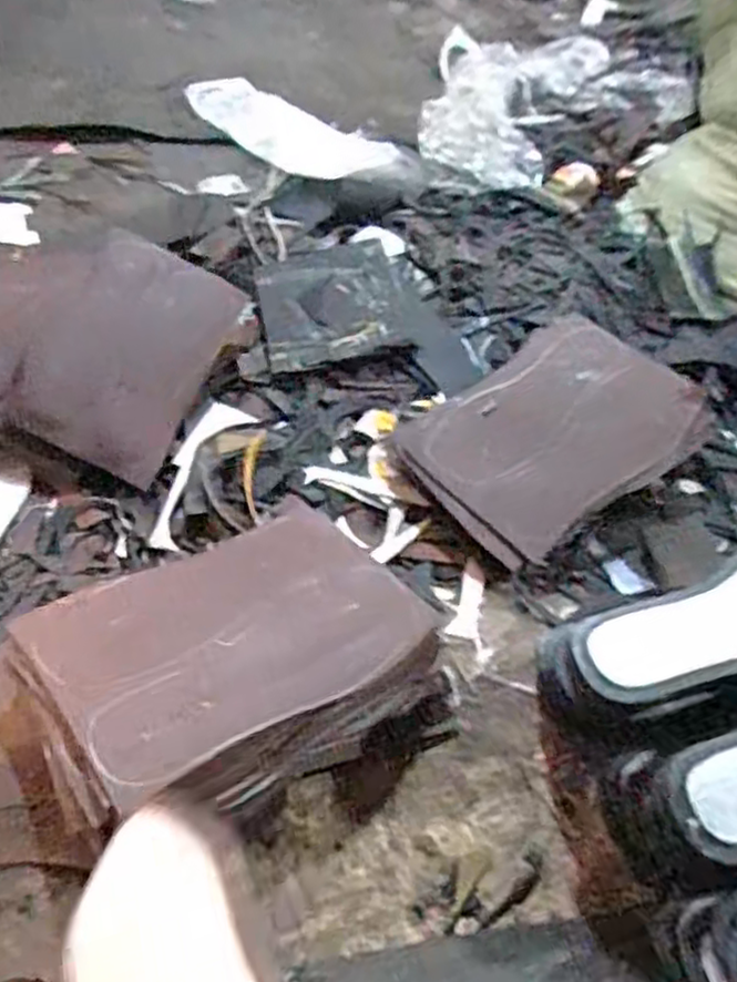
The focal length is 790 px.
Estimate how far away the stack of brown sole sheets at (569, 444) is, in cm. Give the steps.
Opposite edges: (448, 514), (660, 363)
Physical span ≈ 25.6 cm
Span in the image = √((660 - 448)² + (514 - 363)²) = 260 px
Distance from the camera = focal length × physical span / span in the image = 790 × 25.6 / 260 = 77.8 cm
